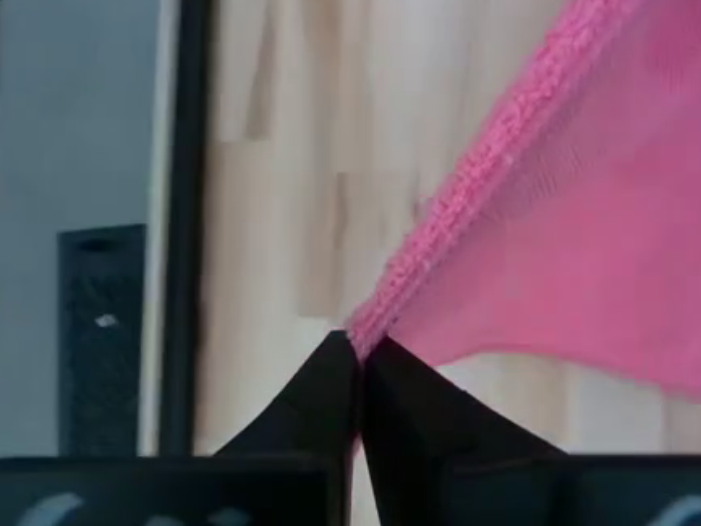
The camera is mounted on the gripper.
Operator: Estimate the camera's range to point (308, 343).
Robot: 32.5 cm.
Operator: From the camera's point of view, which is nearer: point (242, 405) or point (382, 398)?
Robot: Point (382, 398).
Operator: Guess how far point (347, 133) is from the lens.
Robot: 32.6 cm.
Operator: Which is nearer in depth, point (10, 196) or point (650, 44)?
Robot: Point (650, 44).
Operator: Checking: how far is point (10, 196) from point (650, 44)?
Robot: 176.9 cm.
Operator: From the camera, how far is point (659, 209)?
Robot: 26.6 cm.
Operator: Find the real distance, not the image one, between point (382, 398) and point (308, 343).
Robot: 24.8 cm.
